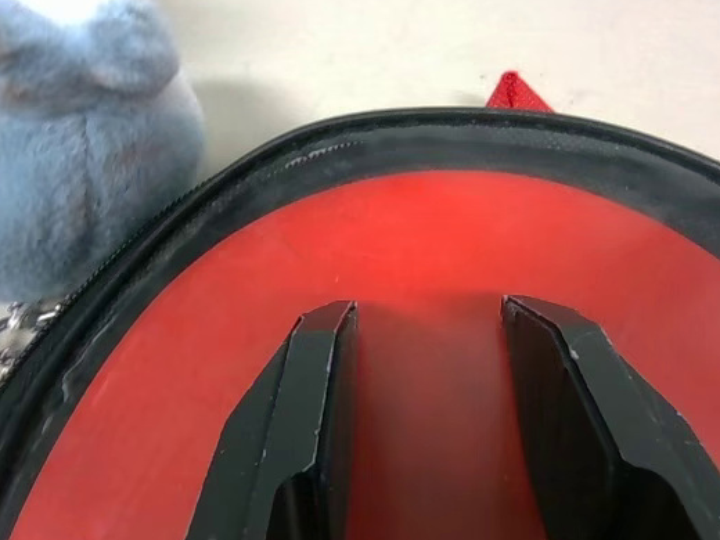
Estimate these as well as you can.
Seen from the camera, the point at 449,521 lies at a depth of 8.8 cm.
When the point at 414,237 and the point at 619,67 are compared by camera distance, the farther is the point at 619,67.
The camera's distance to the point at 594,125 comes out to 12.6 cm.
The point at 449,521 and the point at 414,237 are 5.8 cm apart.
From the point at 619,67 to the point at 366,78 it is 7.7 cm.
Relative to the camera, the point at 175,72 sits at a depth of 11.4 cm.
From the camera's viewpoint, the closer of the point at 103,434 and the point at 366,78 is the point at 103,434.
